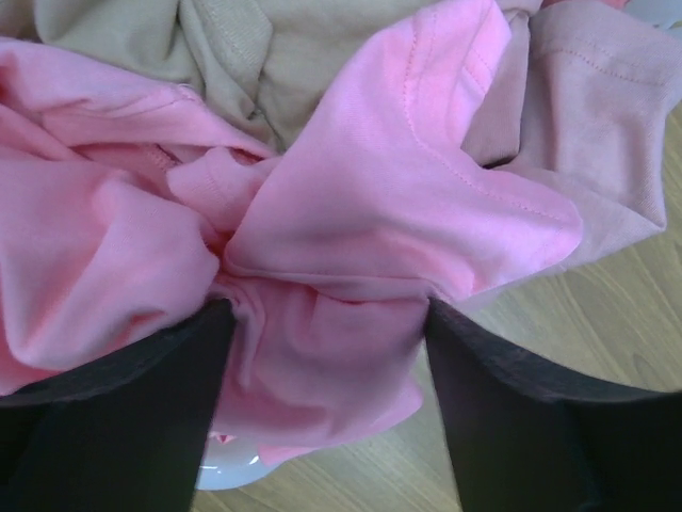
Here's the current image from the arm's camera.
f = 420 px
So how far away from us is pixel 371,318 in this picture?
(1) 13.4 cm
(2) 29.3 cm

1

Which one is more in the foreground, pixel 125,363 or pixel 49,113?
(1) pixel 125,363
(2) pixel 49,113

1

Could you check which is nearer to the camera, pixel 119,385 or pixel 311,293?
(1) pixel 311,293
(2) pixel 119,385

2

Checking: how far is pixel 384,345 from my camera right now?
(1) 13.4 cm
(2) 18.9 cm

1

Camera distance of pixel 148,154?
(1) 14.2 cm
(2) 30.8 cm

1

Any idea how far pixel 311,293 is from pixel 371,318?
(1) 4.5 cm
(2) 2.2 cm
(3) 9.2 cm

2

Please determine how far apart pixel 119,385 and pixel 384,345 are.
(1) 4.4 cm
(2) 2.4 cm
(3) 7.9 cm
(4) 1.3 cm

3

